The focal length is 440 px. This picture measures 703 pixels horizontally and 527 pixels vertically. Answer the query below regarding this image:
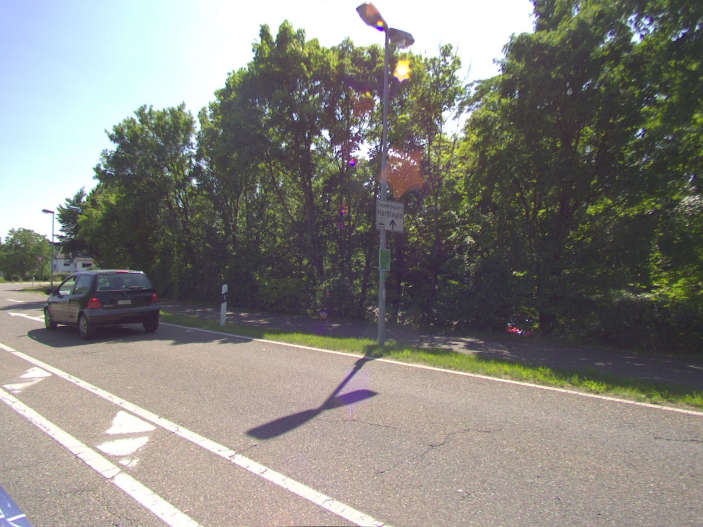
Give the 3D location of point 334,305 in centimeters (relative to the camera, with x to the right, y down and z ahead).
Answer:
(-65, 152, 1607)

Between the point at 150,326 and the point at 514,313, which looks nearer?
the point at 150,326

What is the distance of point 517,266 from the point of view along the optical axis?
38.6 ft

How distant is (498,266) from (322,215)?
1105cm

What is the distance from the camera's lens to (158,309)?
8521 millimetres

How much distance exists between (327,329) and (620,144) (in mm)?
8315

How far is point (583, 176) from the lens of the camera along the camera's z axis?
9845 millimetres

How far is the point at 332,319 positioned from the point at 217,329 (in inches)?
234

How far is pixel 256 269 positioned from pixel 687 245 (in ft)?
50.2

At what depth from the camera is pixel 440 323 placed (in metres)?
14.6

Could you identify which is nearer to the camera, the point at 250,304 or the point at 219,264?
the point at 250,304

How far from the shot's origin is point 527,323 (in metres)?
12.3

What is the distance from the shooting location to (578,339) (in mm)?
11162

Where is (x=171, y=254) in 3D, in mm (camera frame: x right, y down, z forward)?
(-11510, -533, 27359)

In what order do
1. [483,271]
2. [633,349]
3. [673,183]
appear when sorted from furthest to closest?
[483,271] → [633,349] → [673,183]

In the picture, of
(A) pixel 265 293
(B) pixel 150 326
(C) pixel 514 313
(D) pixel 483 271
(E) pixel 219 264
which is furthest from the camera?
(E) pixel 219 264

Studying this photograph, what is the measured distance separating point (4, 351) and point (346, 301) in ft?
34.3

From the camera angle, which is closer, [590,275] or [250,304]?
[590,275]

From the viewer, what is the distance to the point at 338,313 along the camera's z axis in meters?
16.1

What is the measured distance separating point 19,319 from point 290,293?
8.93m

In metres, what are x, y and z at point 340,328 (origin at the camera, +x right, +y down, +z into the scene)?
(-0.34, 1.88, 13.11)

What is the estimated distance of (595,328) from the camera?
10.8 metres

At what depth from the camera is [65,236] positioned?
142 ft
